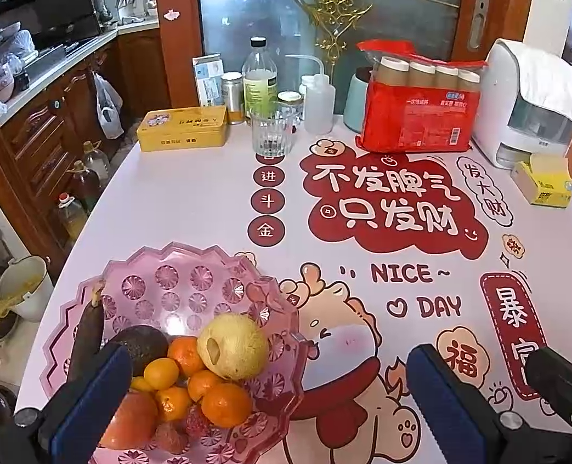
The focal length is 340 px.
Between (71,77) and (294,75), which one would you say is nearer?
(294,75)

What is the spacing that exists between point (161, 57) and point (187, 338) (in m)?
2.099

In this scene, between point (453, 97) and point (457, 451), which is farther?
point (453, 97)

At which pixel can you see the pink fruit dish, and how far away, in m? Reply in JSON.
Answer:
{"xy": [169, 276], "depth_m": 0.385}

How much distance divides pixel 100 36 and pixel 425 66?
1964 mm

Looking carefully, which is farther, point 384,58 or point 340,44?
point 340,44

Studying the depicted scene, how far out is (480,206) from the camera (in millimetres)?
574

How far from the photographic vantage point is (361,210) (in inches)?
21.49

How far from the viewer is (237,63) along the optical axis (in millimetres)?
725

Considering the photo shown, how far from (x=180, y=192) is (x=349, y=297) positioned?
1.096ft

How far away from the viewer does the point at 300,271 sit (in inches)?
17.85

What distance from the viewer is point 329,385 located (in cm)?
34.4

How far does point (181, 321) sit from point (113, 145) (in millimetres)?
1875

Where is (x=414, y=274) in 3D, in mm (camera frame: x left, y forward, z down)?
(-184, 457, 58)

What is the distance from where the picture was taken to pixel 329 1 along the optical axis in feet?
2.022

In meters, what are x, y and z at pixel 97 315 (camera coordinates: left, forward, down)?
(0.191, 0.297, 0.084)

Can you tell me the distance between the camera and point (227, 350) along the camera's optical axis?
28.7cm

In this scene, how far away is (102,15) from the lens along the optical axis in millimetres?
1685
